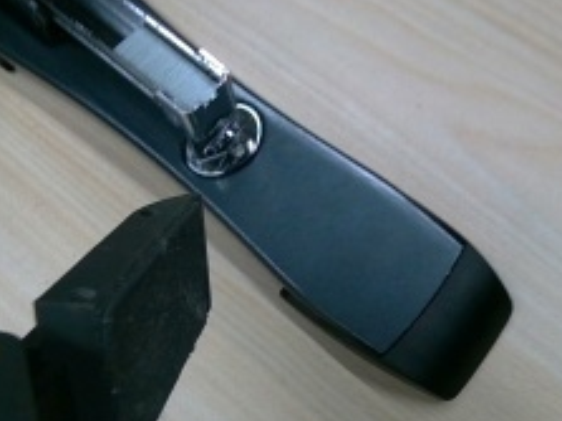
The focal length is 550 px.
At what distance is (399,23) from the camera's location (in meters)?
0.210

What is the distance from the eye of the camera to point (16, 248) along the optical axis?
0.195 meters

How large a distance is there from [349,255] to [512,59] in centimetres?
10.6

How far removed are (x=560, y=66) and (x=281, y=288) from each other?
0.137 m

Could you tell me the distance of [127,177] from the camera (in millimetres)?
199

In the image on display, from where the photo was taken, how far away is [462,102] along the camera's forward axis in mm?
198

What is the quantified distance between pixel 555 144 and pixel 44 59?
0.183 m

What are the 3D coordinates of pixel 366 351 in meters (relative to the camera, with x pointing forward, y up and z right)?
(0.161, -0.042, 0.026)

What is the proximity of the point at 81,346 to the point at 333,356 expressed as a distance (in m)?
0.117

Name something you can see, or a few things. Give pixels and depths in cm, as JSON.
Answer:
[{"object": "shiny staple track", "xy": [79, 8], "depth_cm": 17.5}]

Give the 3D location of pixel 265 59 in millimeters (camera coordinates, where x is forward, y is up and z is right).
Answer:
(210, 58, -5)

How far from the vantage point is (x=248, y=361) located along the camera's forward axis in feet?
0.580

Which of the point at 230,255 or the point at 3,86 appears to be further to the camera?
the point at 3,86

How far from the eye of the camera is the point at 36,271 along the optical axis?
192mm

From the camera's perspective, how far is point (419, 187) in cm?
18.9

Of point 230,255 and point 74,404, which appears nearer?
point 74,404

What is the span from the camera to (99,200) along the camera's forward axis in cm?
19.8

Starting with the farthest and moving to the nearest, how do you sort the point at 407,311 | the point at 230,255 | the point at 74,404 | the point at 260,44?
the point at 260,44
the point at 230,255
the point at 407,311
the point at 74,404
